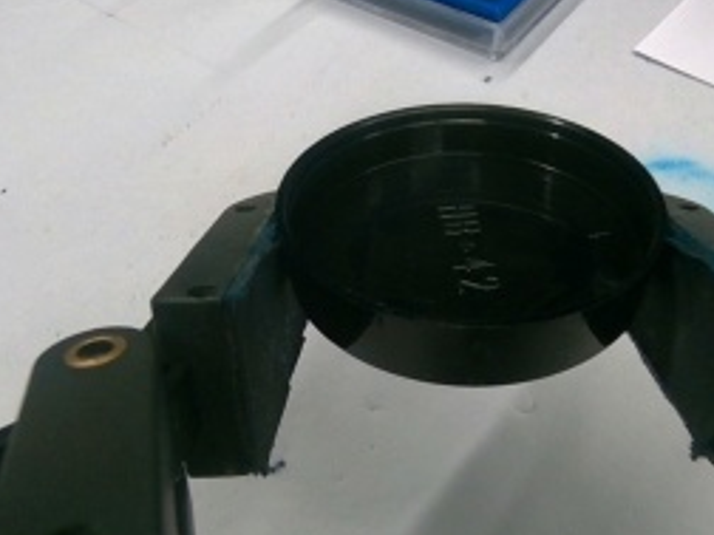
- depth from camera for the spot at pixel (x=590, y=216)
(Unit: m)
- 0.090 m
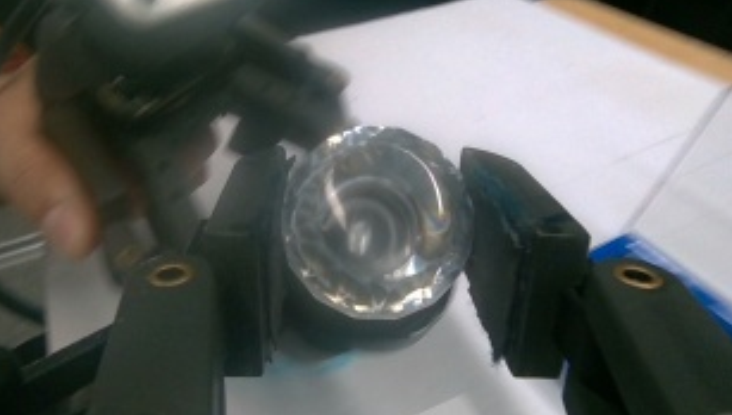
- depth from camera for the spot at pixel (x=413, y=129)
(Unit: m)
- 0.365 m
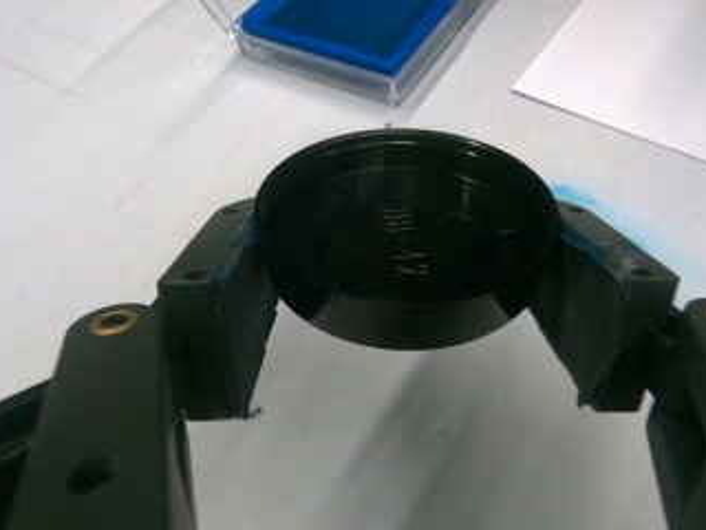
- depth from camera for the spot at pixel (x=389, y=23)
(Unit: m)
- 0.199 m
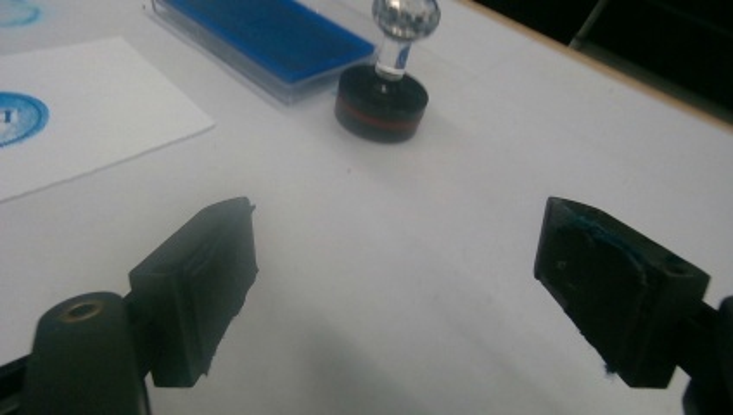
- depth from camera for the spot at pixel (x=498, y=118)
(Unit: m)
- 0.268 m
